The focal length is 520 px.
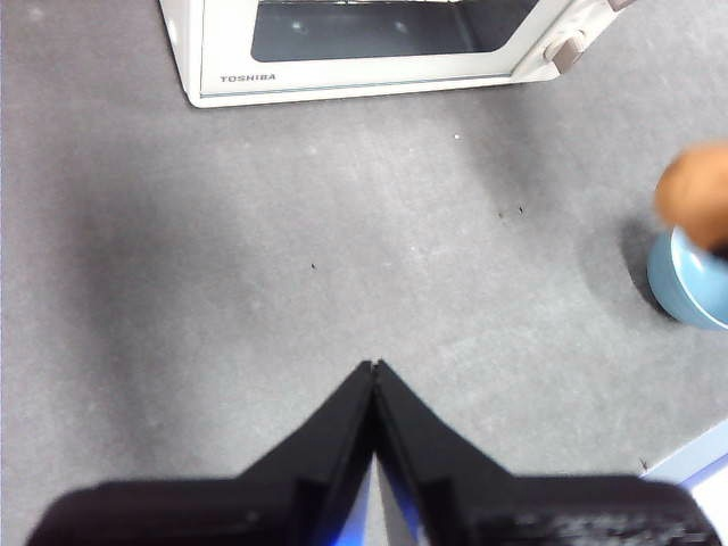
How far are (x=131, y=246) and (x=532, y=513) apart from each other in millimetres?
374

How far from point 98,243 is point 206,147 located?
0.112 meters

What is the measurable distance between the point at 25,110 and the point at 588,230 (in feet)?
1.622

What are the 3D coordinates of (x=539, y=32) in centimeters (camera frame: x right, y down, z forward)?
(14.4, -20.9, 44.9)

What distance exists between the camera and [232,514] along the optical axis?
5.3 centimetres

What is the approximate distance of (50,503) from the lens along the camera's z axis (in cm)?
31.1

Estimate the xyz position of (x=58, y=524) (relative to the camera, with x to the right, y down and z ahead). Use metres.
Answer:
(-0.032, 0.026, 0.052)

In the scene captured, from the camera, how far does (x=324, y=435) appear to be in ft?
0.300

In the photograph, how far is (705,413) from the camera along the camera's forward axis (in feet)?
1.608

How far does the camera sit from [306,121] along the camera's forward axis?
1.485 ft

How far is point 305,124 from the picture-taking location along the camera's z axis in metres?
0.451

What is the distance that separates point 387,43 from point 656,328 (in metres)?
0.372

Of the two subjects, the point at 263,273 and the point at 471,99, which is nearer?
the point at 263,273

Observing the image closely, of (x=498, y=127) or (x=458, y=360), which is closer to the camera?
(x=458, y=360)

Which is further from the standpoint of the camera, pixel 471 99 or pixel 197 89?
pixel 471 99

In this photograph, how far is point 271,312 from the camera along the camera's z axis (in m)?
0.389

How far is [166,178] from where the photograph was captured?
397 mm
